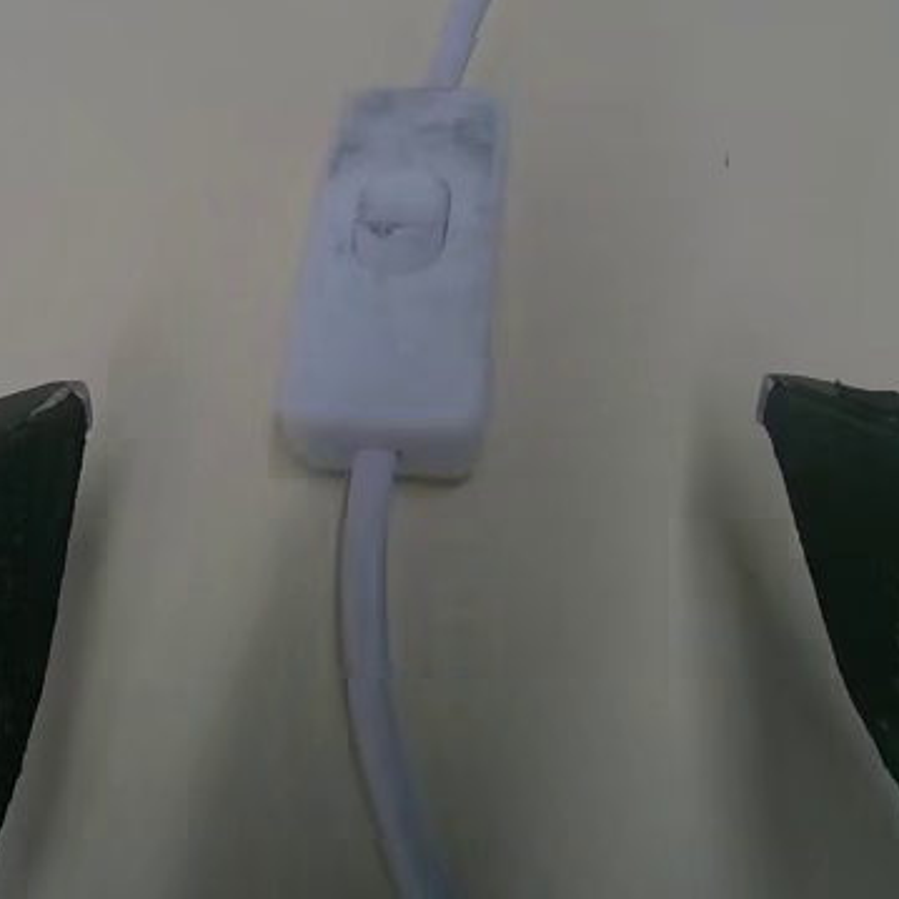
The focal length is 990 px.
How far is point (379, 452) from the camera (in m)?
0.117
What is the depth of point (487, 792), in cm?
10.2
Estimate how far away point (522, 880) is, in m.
0.097
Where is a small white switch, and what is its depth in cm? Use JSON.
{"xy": [401, 216], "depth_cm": 12.6}
